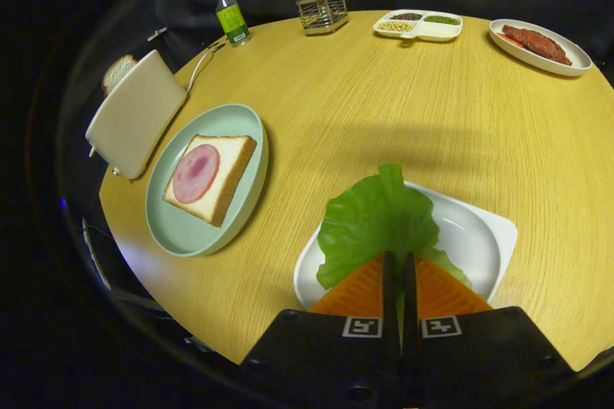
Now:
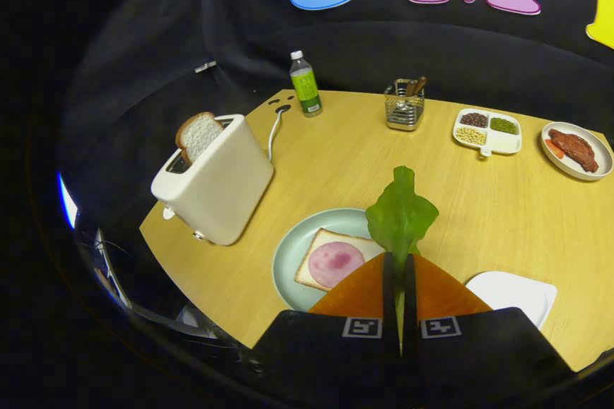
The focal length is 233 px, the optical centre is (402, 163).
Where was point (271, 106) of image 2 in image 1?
[210, 49]
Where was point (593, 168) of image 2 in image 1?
[564, 63]
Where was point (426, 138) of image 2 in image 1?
[342, 40]
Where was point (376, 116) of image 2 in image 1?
[297, 31]
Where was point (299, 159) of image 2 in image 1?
[213, 84]
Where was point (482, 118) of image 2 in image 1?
[416, 15]
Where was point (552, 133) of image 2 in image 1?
[506, 28]
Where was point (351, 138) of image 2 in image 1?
[265, 54]
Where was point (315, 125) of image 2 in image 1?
[239, 52]
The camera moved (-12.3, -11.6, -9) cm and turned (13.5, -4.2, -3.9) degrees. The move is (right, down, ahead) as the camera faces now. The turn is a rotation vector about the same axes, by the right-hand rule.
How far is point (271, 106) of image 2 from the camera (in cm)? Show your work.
In image 1: (210, 49)
Lens distortion: too large to triangulate
Estimated depth ≈ 72.3 cm
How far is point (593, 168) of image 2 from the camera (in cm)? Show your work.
In image 1: (564, 63)
Lens distortion: too large to triangulate
Estimated depth ≈ 38.7 cm
